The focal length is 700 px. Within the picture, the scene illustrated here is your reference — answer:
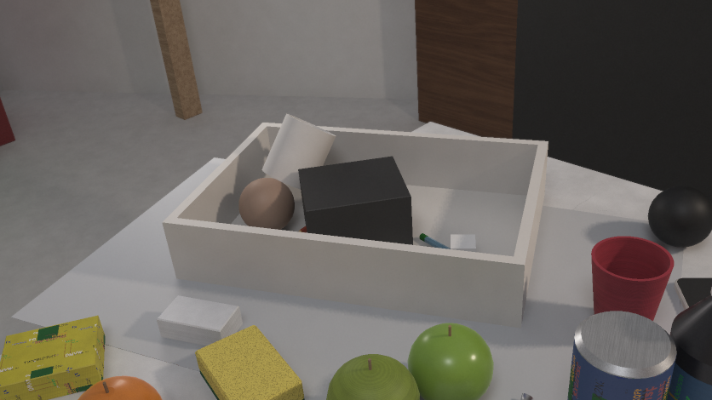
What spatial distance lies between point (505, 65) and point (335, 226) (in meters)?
2.079

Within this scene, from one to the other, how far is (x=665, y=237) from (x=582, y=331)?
0.317 m

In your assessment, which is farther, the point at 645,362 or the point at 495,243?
the point at 495,243

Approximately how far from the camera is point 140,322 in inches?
28.44

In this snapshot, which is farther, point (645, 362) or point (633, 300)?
point (633, 300)

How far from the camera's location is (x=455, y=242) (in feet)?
2.470

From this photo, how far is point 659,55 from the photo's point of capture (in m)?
1.064

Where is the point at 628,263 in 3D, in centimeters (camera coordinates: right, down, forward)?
(25.7, 6.0, 65.5)

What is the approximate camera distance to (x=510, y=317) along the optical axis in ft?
2.193

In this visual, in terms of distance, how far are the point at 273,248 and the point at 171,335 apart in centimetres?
13.2

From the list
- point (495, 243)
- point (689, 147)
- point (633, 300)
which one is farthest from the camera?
point (689, 147)

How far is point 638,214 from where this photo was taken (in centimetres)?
82.6

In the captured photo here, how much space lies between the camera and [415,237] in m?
0.816

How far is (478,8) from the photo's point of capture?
2654 millimetres

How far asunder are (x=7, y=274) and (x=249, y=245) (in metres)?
1.918

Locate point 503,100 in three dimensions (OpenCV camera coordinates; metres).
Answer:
(0.582, -0.394, 2.748)

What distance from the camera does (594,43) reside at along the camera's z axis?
44.50 inches
